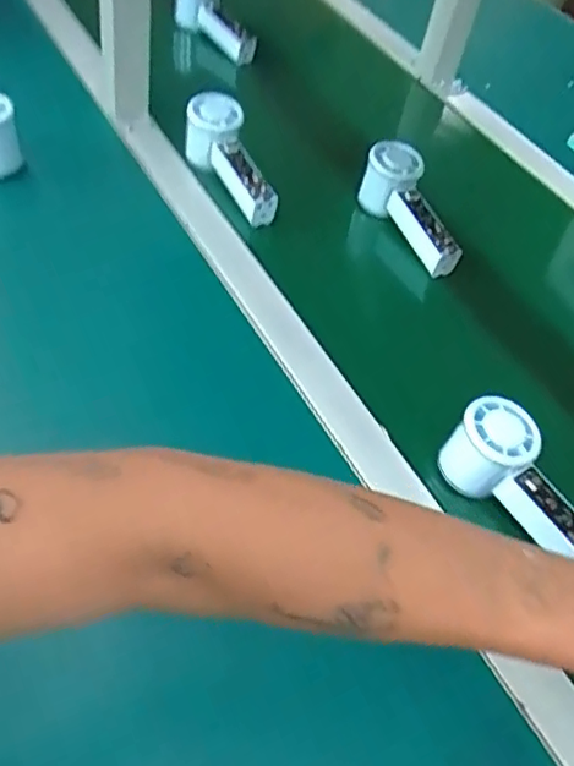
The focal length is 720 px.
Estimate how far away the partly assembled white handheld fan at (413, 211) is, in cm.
72.8
